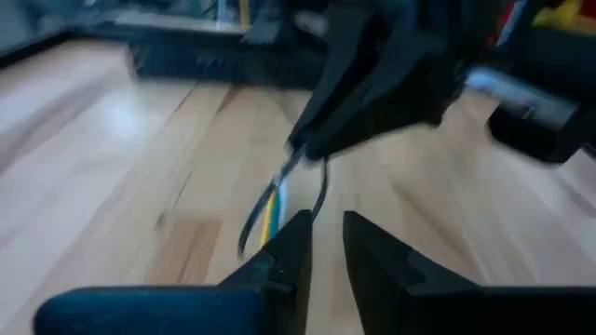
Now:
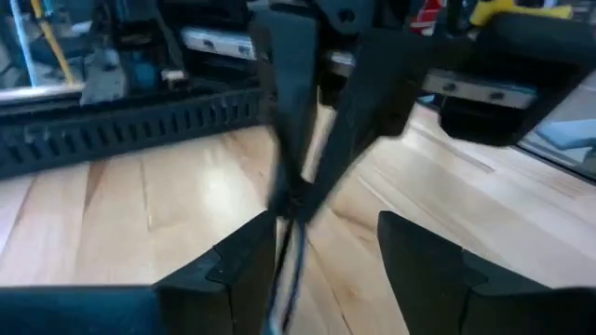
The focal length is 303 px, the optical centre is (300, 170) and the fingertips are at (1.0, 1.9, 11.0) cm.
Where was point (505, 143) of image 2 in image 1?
[549, 159]
